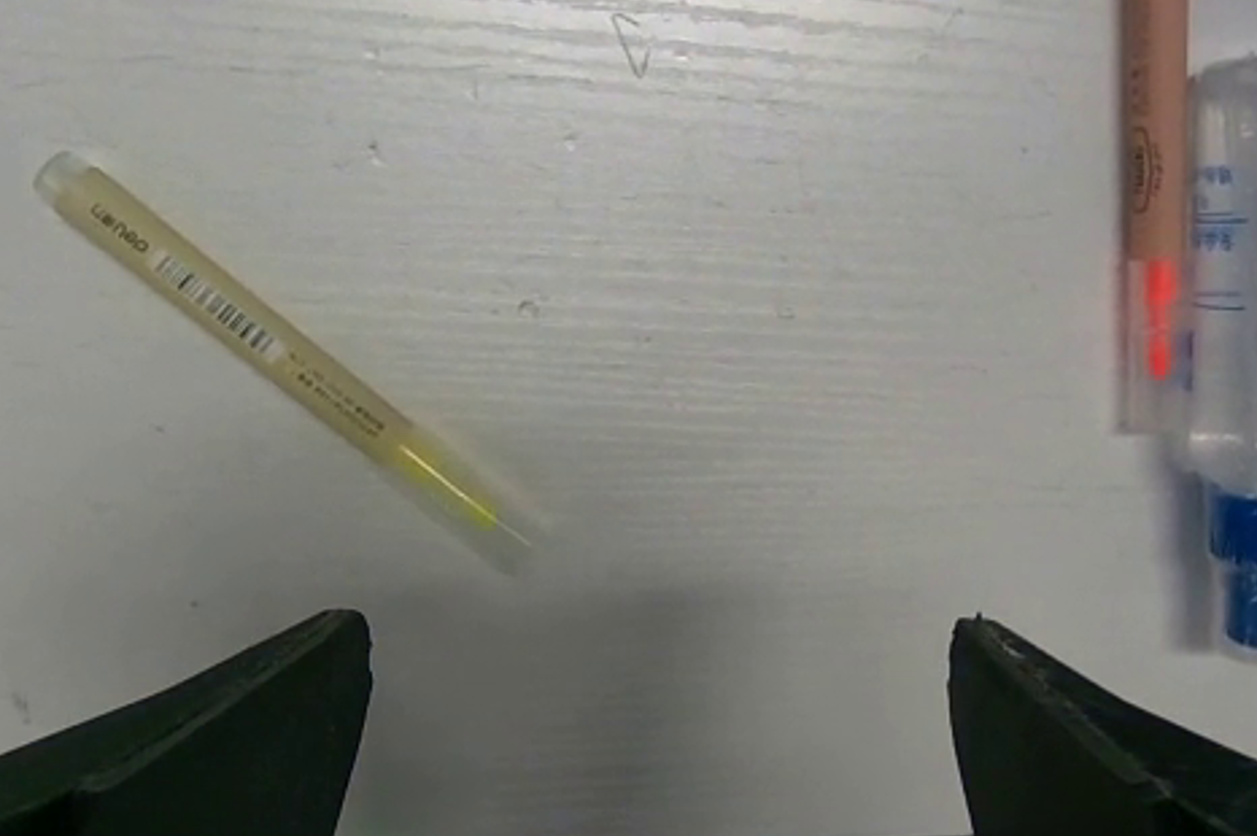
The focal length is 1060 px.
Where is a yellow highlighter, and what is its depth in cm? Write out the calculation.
Location: (84, 198)
Edges: (46, 163), (529, 552)
Size in pixels = sqrt((529 - 46)^2 + (552 - 163)^2) = 620 px
True size: about 12.0 cm
Depth = focal length * true size / size in pixels = 1060 * 12.0 / 620 = 20.5 cm
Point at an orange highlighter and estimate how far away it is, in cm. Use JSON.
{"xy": [1153, 233], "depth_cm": 22.4}
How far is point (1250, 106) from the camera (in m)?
0.208
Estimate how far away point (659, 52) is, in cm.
20.8
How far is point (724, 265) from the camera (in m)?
0.222
